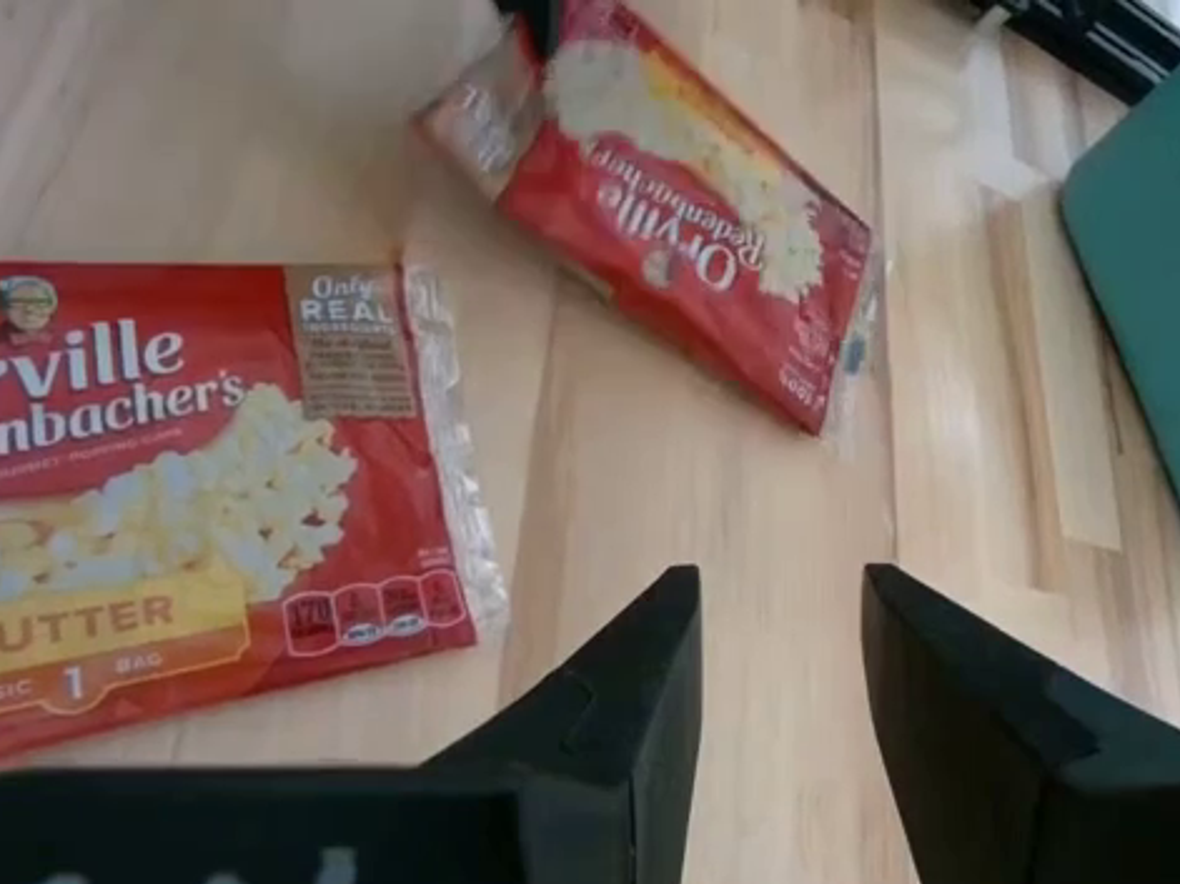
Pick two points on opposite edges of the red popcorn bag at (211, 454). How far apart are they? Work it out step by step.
True span: about 10.2 cm
Opposite edges: (211, 266), (211, 702)
Span in pixels = 702 - 266 = 436 px
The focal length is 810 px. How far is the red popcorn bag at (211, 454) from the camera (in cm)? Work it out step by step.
Distance from the camera = focal length * true span / span in pixels = 810 * 10.2 / 436 = 18.9 cm
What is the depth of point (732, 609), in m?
0.254
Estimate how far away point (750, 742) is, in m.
0.243
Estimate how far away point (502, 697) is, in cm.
21.2
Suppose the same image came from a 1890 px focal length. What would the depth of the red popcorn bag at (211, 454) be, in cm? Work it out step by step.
Distance from the camera = focal length * true span / span in pixels = 1890 * 10.2 / 436 = 44.2 cm
